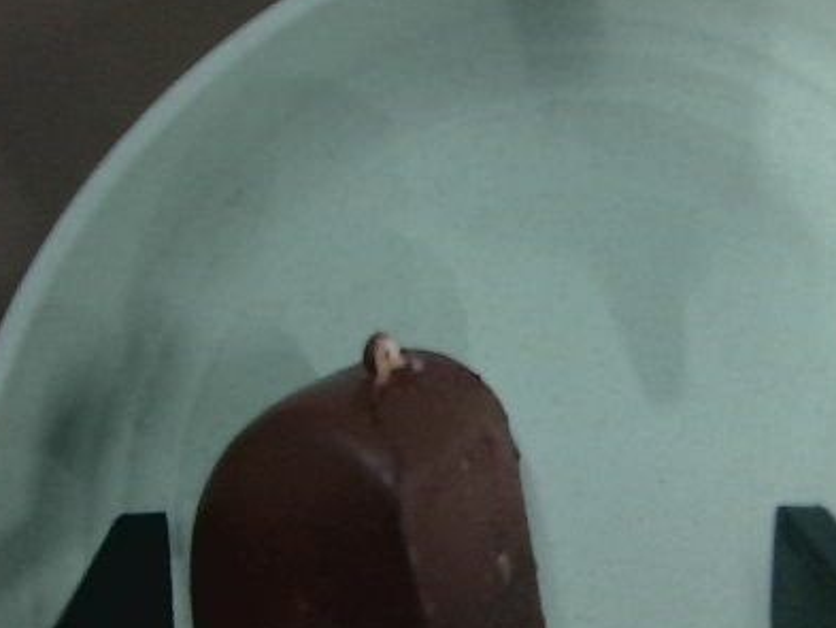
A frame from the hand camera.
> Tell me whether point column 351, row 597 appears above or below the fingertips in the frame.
below
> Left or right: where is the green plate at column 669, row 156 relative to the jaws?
right
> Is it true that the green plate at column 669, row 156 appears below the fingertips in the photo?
no
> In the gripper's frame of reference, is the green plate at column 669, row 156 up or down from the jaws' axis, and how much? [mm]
61 mm up
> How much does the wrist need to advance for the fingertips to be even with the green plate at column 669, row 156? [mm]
14 mm
